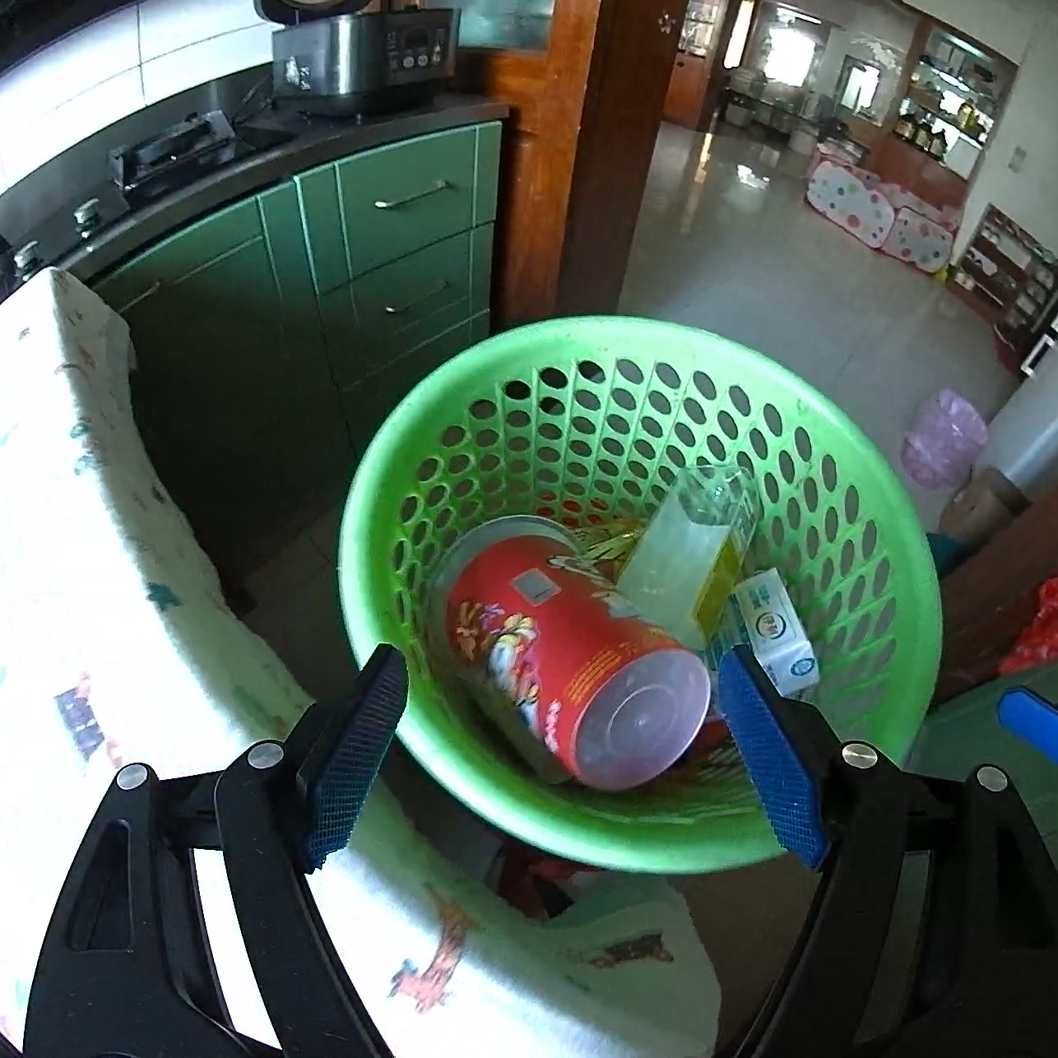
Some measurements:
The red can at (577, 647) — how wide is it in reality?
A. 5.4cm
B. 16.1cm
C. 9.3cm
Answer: A
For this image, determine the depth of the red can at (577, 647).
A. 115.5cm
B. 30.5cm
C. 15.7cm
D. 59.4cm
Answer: C
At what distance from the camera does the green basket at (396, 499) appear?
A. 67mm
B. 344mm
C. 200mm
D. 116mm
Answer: C
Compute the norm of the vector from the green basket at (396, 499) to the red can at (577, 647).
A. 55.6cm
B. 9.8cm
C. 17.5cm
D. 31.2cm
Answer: B
